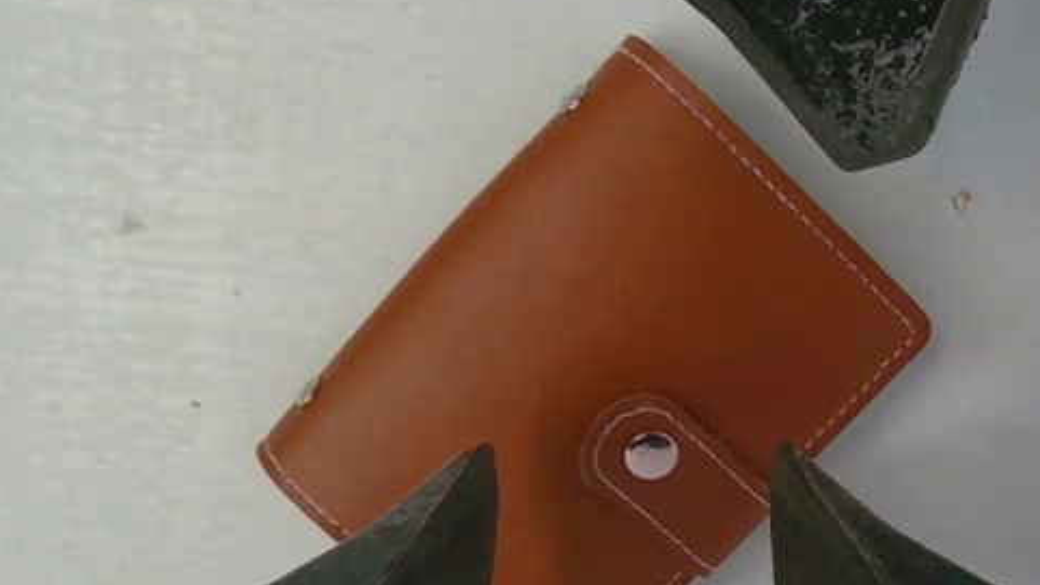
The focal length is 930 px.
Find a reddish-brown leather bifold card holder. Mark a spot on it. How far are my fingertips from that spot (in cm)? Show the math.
Where the fingertips would meet: pixel (630, 471), depth: about 14.9 cm
Reddish-brown leather bifold card holder: pixel (641, 322), depth: about 16.5 cm
Ahead = object depth - fingertip depth = 16.5 - 14.9 = 1.6 cm
Right of the fingertips: about 0.2 cm
Down from the fingertips: about -2.4 cm
Straight-line distance = sqrt(ahead^2 + right^2 + down^2) = sqrt(1.6^2 + 0.2^2 + (-2.4)^2) = 2.9 cm
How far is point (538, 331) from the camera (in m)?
0.165
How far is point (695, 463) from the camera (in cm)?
16.9
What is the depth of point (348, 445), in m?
0.168
